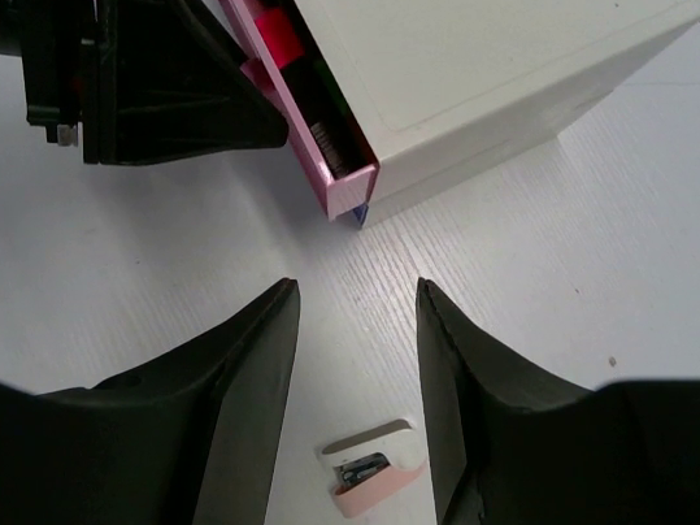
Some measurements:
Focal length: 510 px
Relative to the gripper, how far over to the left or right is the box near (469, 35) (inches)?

right 1.8 in

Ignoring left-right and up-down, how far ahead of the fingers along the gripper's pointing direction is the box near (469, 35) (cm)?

12.2 cm

